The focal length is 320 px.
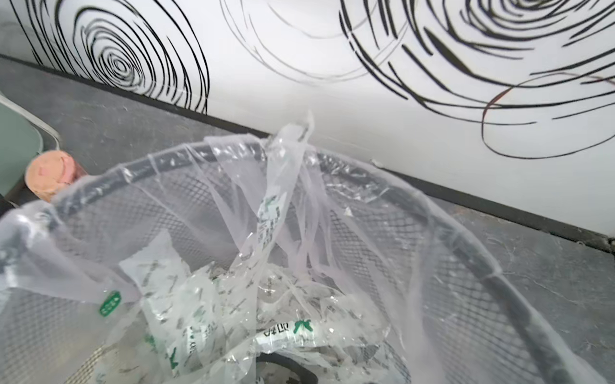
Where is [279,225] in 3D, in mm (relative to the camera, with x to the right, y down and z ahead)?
(-15, 16, 163)

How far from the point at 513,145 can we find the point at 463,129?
60 millimetres

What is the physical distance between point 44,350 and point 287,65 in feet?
1.222

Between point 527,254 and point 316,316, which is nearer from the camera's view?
point 316,316

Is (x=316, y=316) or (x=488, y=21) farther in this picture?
(x=488, y=21)

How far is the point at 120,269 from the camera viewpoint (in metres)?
0.144

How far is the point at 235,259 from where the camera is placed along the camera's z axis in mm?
174

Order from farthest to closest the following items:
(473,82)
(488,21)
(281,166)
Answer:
(473,82)
(488,21)
(281,166)

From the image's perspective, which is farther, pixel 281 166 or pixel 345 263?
pixel 345 263

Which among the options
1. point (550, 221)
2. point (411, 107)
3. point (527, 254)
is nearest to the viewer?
point (411, 107)

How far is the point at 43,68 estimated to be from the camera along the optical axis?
507mm

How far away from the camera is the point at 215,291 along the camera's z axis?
6.85 inches

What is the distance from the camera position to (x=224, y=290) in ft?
0.585

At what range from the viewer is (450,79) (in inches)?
15.25

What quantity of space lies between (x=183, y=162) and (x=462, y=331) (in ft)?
0.462

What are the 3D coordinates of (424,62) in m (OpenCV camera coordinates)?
(0.119, -0.126, 0.378)

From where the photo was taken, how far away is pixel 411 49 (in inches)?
14.54

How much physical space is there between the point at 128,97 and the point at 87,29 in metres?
0.101

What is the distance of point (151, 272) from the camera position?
0.150 metres

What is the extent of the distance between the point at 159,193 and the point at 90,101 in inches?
17.10

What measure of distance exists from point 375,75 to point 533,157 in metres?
0.215

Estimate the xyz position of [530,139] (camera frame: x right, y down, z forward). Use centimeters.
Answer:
(24.9, -5.4, 42.2)

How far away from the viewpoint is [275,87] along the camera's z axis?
445 mm
